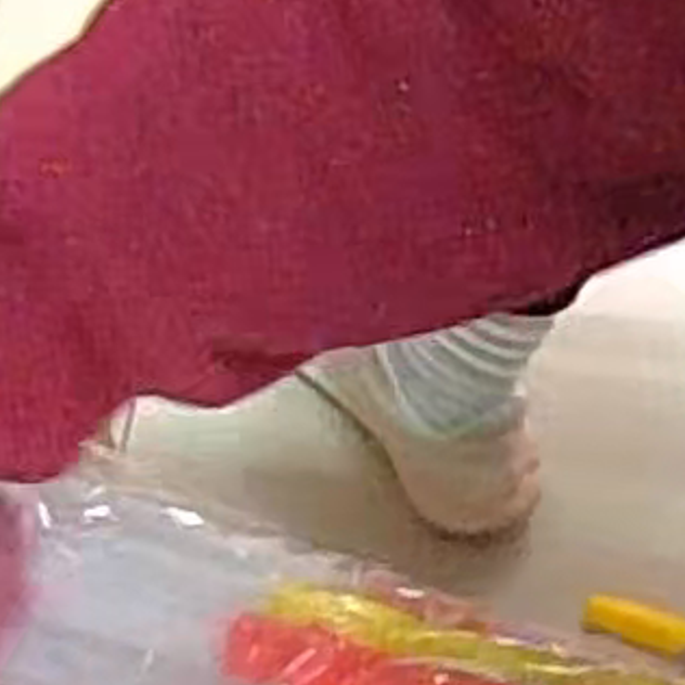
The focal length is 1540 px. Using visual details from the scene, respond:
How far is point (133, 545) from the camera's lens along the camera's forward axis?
0.50 meters

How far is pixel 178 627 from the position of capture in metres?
0.48

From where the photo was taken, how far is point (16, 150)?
404 millimetres

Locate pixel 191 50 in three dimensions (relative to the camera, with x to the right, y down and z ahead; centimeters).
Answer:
(-3.9, -7.5, 39.7)

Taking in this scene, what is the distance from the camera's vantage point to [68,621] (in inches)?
19.25

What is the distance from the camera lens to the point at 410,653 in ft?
1.51

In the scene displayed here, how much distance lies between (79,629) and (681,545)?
555mm

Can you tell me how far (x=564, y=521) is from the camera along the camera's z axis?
37.82 inches

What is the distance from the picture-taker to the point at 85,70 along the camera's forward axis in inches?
15.64

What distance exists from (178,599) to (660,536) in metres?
0.54

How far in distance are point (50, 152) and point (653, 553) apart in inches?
25.13

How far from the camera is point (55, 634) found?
0.49m

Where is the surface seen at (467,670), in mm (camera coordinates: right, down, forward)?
(37, 97, 453)

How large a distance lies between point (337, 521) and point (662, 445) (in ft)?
0.75

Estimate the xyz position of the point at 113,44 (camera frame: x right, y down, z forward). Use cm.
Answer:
(-5.9, -7.7, 39.6)

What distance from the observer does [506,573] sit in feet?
3.08
